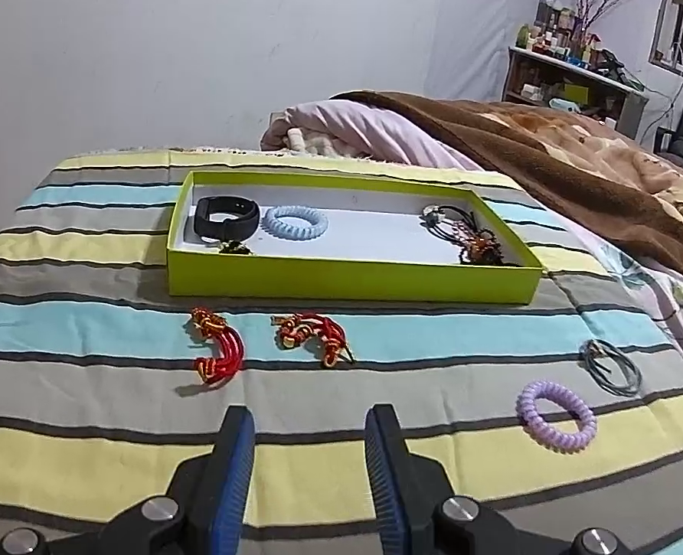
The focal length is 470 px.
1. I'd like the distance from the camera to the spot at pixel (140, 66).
1.157 m
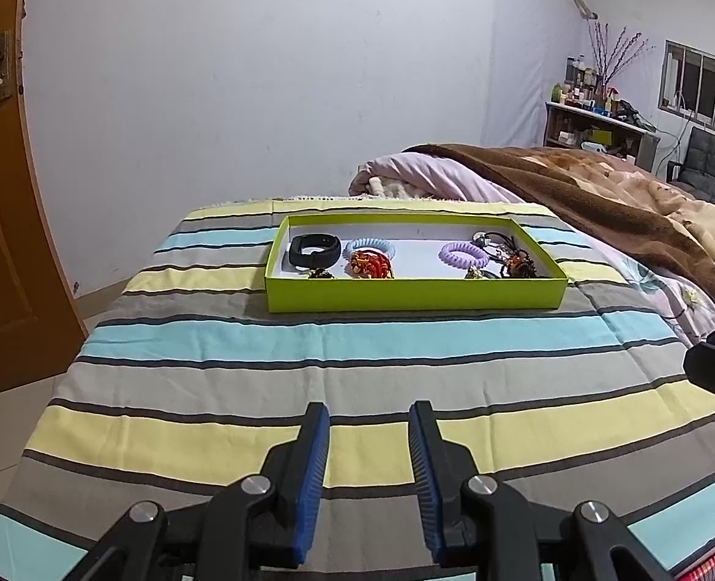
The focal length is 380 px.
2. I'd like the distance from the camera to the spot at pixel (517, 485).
0.180 m
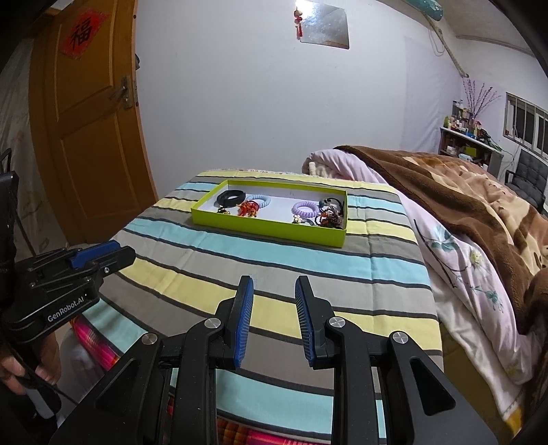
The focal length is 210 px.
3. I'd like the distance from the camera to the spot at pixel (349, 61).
1.100 m
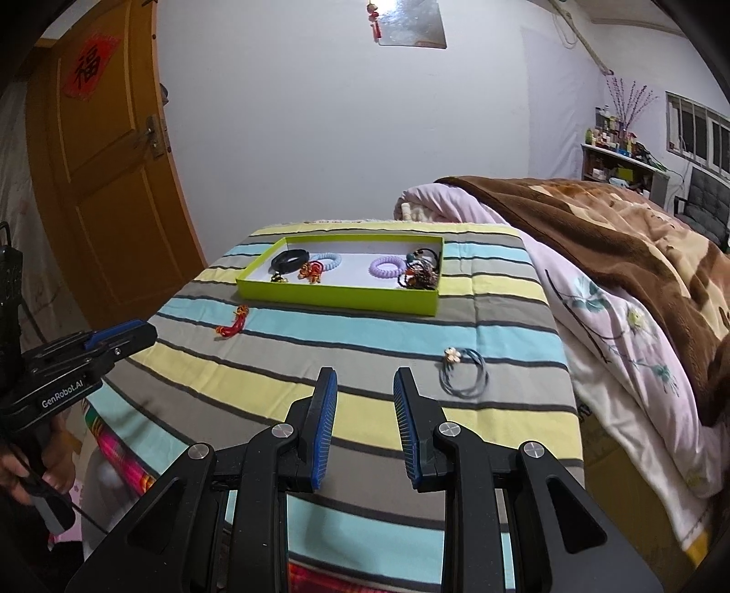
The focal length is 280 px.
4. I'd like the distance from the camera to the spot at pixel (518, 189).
0.665 m
